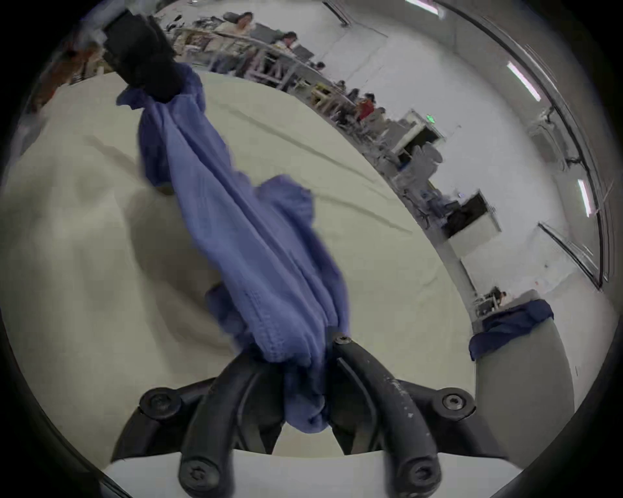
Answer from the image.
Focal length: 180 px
Tell me: the spot at pixel (211, 291) or the spot at pixel (401, 279), which is nearer the camera?

spot at pixel (211, 291)

Tell me how far into the scene the spot at pixel (338, 125) sits, measured from the camera. (Unit: mm) Number only.

3961

Let me check the distance from the spot at pixel (460, 181) to the spot at pixel (439, 285). (Unit: mm) Number only.

6383

Could you estimate how far the spot at pixel (363, 115) is from the camera? (Unit: mm) Number only.

3434

Which one is deeper in the image, the spot at pixel (439, 285) or the spot at pixel (460, 181)?

spot at pixel (460, 181)

